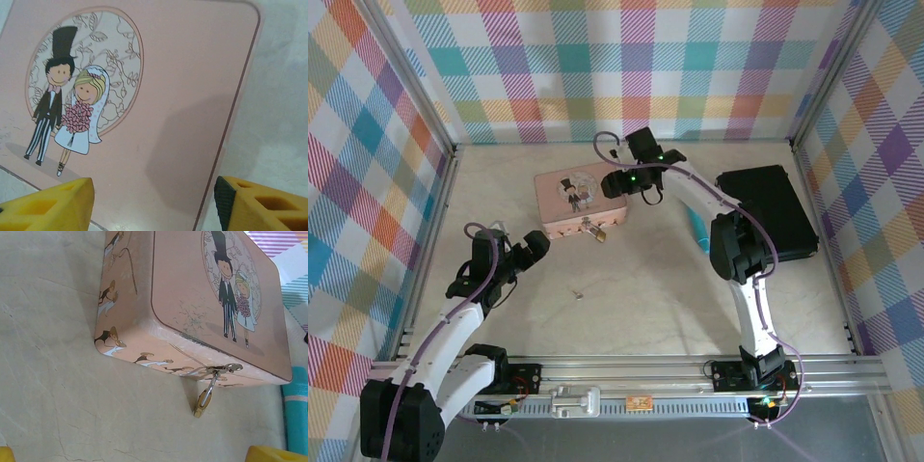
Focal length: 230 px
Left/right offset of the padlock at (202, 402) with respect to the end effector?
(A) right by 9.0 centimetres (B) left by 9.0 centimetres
A

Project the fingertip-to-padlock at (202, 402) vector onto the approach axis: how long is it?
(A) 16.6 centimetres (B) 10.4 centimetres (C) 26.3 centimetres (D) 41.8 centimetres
A

